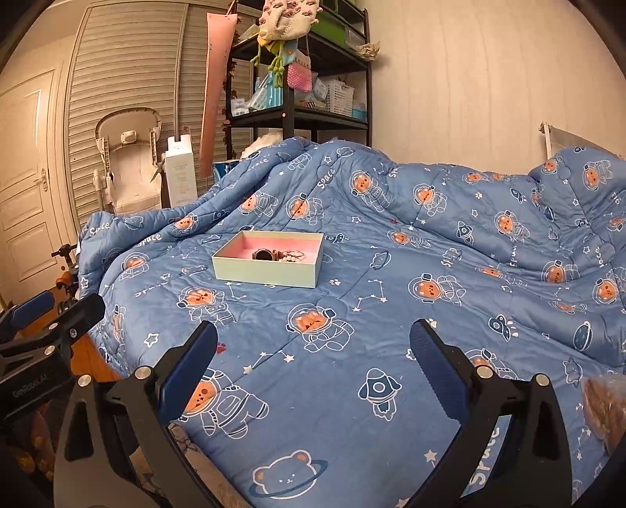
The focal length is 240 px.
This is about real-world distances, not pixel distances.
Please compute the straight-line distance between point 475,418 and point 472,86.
159.7 cm
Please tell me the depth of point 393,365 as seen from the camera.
26.0 cm
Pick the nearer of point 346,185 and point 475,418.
point 475,418
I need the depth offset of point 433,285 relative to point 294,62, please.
-35.5 cm
